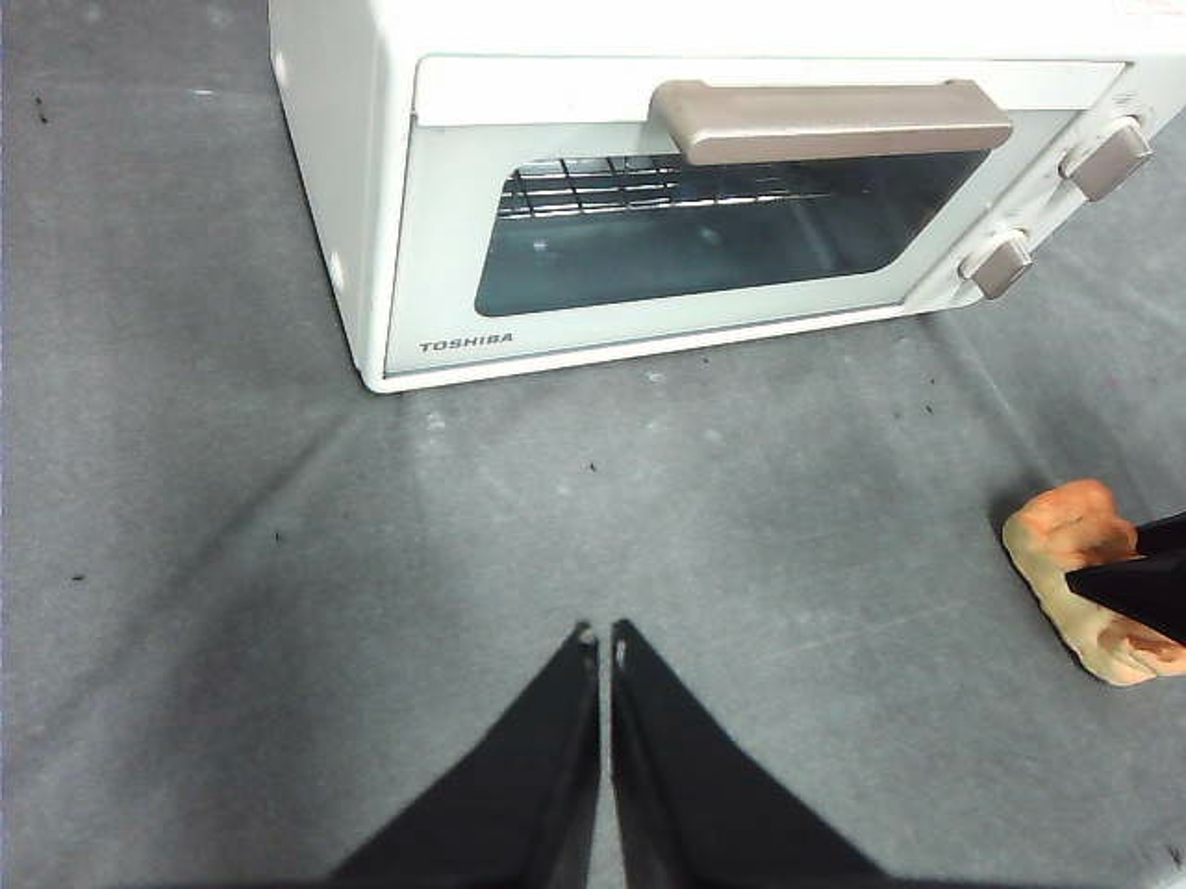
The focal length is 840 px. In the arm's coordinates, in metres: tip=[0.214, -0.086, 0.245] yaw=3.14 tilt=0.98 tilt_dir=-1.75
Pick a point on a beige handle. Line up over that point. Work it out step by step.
Beige handle: pixel (723, 125)
Going straight down, the gripper lands at: (459, 848)
Error right in the image ~ 0.044 m
Error up in the image ~ 0.174 m
Image right, in the arm's axes = (cos(yaw), sin(yaw)) = (cos(3.14), sin(3.14)) = (-1.000, 0.002)
Image up, in the arm's axes = (-sin(yaw), cos(yaw)) = (-0.002, -1.000)
Move = error right * image right + error up * image up = 0.044 * (-1.000, 0.002) + 0.174 * (-0.002, -1.000) = (-0.044, -0.174) m
New position = tip + move = (0.214, -0.086) + (-0.044, -0.174) = (0.170, -0.260) m
Length of the move = sqrt((-0.044)**2 + (-0.174)**2) = 0.179 m
Lined up to begin with (within 0.02 m)? 0.179 >= 0.02, so no
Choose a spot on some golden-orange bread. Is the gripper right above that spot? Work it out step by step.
Golden-orange bread: pixel (1068, 528)
Going straight down, the gripper lands at: (459, 848)
Error right in the image ~ 0.290 m
Error up in the image ~ 0.152 m
Image right, in the arm's axes = (cos(yaw), sin(yaw)) = (cos(3.14), sin(3.14)) = (-1.000, 0.002)
Image up, in the arm's axes = (-sin(yaw), cos(yaw)) = (-0.002, -1.000)
Move = error right * image right + error up * image up = 0.290 * (-1.000, 0.002) + 0.152 * (-0.002, -1.000) = (-0.290, -0.151) m
New position = tip + move = (0.214, -0.086) + (-0.290, -0.151) = (-0.076, -0.237) m
Length of the move = sqrt((-0.290)**2 + (-0.151)**2) = 0.327 m
Lined up (within 0.02 m)? 0.327 >= 0.02, so no
